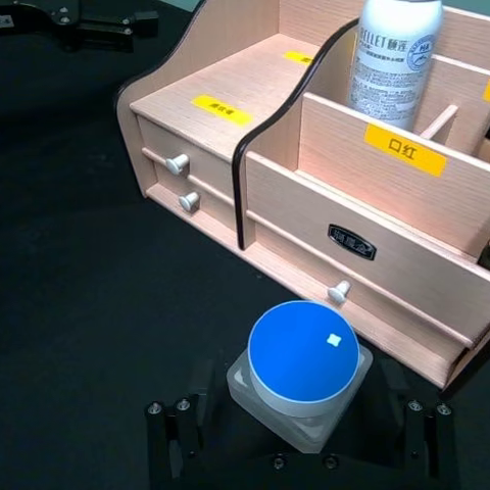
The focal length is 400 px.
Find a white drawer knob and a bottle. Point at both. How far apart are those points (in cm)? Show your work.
White drawer knob: pixel (337, 293), depth ≈ 24.9 cm
Bottle: pixel (398, 30), depth ≈ 20.5 cm
Offset across the image ≈ 14.3 cm
Depth offset = 24.9 - 20.5 = 4.4 cm
Total distance = √(offset across the image² + depth offset²) = √(14.3² + 4.4²) = 15.0 cm
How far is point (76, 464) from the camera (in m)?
0.207
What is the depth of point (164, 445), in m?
0.124
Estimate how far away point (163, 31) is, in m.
0.583
